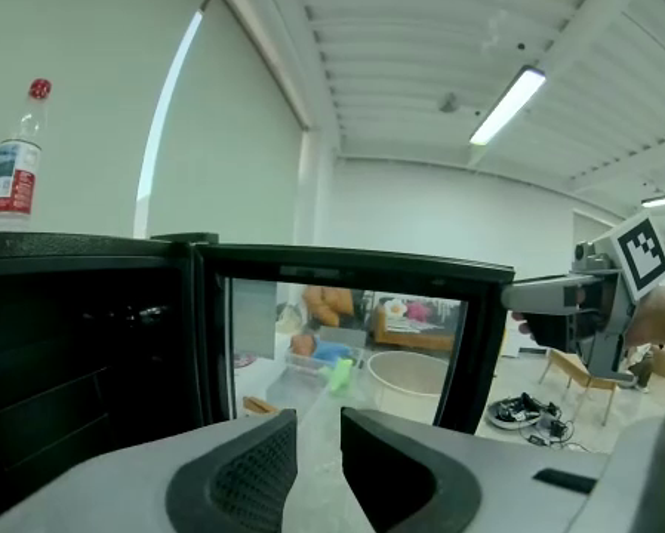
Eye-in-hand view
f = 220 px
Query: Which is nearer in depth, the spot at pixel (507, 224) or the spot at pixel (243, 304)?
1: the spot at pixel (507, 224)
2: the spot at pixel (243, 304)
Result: 2
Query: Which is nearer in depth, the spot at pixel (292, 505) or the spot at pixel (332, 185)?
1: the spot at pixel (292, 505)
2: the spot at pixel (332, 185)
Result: 1
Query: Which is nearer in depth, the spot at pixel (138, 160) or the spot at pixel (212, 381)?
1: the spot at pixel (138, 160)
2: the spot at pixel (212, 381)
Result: 2
